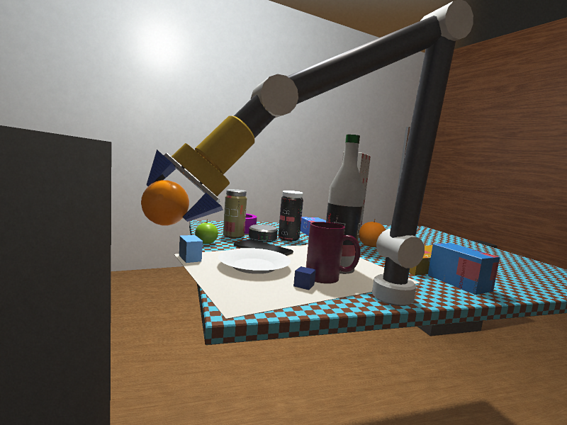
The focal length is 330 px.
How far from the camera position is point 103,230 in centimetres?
97.6

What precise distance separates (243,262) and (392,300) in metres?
0.32

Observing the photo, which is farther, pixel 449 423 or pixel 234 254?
pixel 449 423

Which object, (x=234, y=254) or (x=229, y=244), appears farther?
(x=229, y=244)

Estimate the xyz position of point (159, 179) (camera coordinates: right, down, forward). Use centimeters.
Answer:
(-17.1, -4.5, 45.1)

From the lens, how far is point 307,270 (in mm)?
622

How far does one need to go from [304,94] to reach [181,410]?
1.40 metres

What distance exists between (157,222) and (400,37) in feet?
1.49

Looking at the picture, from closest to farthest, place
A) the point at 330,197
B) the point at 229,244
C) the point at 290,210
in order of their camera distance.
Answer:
the point at 330,197
the point at 229,244
the point at 290,210

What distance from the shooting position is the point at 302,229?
3.647 ft

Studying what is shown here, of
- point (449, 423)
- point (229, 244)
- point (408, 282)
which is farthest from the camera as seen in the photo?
point (449, 423)

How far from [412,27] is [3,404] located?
79.1 centimetres

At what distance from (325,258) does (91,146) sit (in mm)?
635

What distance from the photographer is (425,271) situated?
0.77 metres

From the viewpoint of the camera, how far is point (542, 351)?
82.35 inches

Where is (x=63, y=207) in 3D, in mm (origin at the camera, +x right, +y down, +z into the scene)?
(-422, -10, 628)

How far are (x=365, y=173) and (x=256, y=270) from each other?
0.55 metres

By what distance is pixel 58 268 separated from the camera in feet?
2.01

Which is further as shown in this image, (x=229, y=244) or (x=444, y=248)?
(x=229, y=244)

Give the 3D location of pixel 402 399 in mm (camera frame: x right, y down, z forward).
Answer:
(559, 880, 1544)

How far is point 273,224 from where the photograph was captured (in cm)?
120.3

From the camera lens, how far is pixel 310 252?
661 millimetres

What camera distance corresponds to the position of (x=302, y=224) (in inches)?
43.80
